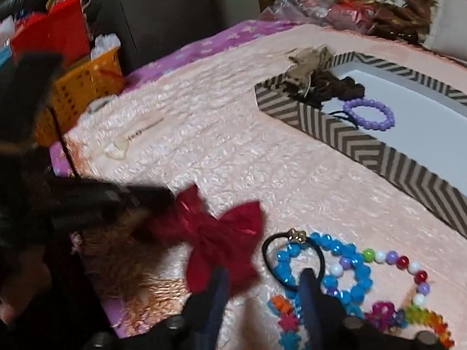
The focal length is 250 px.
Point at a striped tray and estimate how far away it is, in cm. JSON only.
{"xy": [412, 174], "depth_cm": 17.7}
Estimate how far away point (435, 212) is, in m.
0.176
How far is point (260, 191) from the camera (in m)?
0.225
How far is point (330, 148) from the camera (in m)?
0.249
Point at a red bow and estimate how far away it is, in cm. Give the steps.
Pixel: (226, 240)
Opposite edges: (189, 256), (259, 205)
Apparent size = √((259 − 189)² + (256 − 205)²) = 87 px
Physical size ≈ 6.7 cm
Distance from the camera = focal length × physical size ÷ apparent size = 250 × 6.7 ÷ 87 = 19.3 cm
